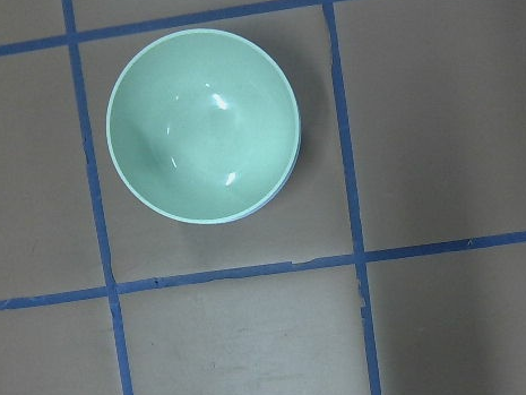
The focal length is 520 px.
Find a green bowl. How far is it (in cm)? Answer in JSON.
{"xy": [203, 117], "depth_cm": 47.4}
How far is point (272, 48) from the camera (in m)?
0.481
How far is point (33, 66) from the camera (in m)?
0.494
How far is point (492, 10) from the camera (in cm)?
46.6
